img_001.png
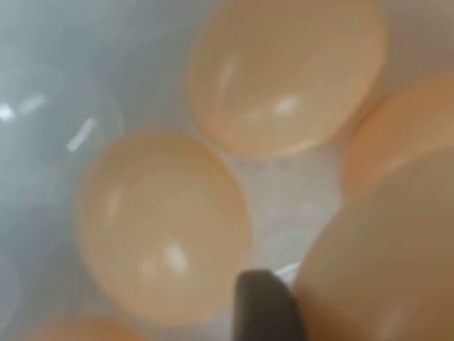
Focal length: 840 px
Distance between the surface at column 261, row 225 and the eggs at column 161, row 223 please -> 4.3 cm
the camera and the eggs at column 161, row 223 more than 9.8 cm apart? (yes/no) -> Yes
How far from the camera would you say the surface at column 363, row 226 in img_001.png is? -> 11.9 cm
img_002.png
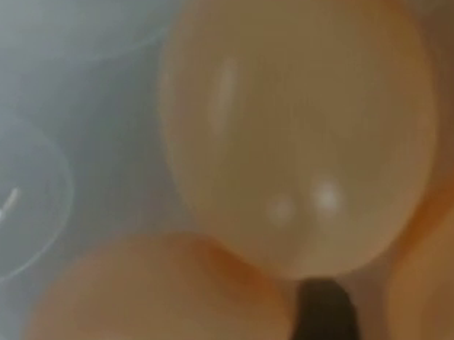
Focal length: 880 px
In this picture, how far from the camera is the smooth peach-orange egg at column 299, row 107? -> 13.5 cm
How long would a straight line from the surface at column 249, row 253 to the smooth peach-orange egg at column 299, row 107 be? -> 2.6 cm
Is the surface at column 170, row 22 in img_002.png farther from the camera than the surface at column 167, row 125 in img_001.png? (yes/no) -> No
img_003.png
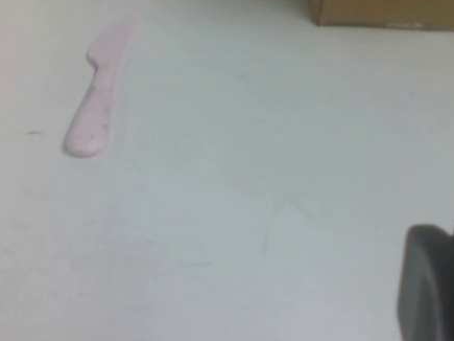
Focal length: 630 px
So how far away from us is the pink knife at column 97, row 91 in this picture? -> 39.5 cm
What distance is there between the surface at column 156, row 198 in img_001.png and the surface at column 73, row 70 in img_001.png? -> 5.7 cm
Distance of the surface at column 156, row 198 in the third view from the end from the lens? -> 20.9 cm
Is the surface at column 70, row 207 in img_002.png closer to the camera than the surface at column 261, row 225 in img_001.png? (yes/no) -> Yes
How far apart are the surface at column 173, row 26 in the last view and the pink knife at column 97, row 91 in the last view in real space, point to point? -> 10.4 cm
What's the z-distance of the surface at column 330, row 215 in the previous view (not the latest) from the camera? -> 13.5 cm
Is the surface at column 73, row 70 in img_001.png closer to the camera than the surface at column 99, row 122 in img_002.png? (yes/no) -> No
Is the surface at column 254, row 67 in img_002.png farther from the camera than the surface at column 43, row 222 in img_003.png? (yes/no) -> No
